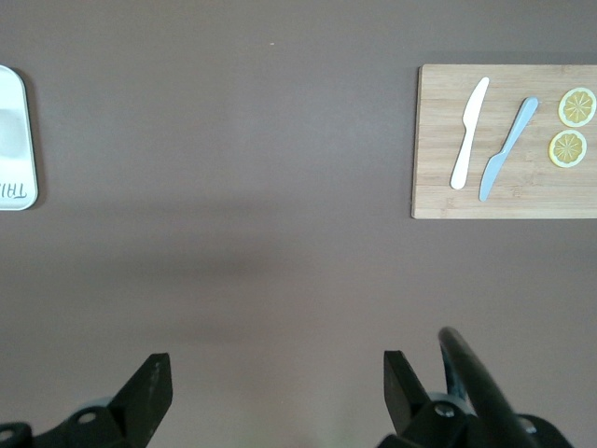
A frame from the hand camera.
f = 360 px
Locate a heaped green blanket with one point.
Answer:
no heaped green blanket in view
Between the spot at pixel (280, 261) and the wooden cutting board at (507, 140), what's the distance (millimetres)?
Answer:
412
